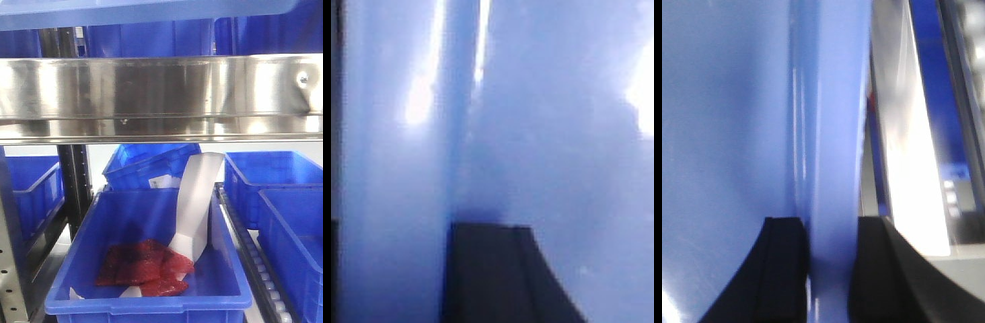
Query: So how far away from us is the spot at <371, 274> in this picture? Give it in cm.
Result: 9.5cm
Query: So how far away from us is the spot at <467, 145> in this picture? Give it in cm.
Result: 15.3cm
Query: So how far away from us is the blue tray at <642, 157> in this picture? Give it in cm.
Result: 15.4cm
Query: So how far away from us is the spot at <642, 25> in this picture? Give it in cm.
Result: 14.5cm
